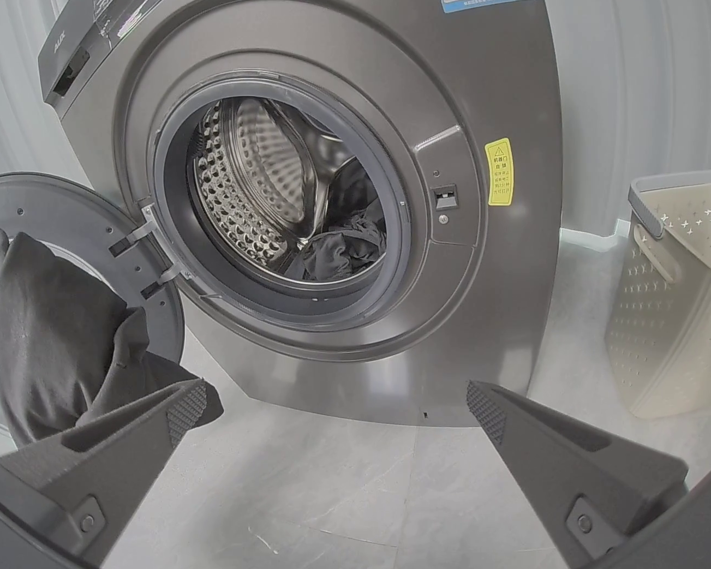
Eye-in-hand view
The camera's distance to point (107, 18) comes out to 139 millimetres.
Measured from the camera, point (411, 150) is 210 millimetres away.
The estimated depth of point (89, 252) from the camera is 280 millimetres.
